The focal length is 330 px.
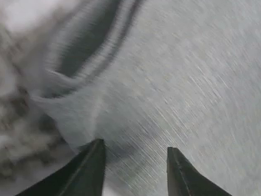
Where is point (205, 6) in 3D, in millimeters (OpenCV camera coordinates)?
(39, -47, 169)

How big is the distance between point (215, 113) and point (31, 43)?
11.7 centimetres

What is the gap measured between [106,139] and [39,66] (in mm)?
48

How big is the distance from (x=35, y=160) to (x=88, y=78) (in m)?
0.041

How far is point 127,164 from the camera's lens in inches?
6.55

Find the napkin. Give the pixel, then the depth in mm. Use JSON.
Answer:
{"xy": [245, 58], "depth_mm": 198}

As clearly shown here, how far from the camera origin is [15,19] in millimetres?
118

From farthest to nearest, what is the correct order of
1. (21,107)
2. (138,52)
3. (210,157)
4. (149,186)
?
(210,157) → (149,186) → (138,52) → (21,107)

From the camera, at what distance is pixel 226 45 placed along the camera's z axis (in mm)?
185

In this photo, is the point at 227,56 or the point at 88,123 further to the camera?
the point at 227,56

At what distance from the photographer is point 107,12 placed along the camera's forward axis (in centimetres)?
13.8

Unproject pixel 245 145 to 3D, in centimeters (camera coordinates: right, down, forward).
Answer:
(8.1, 3.4, 22.5)

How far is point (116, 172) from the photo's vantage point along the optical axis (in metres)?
0.164

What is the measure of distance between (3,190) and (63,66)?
2.23 inches

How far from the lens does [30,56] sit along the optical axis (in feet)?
0.410

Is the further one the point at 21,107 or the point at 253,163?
the point at 253,163

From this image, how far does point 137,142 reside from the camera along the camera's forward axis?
16.5cm

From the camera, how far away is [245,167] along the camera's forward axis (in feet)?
0.761
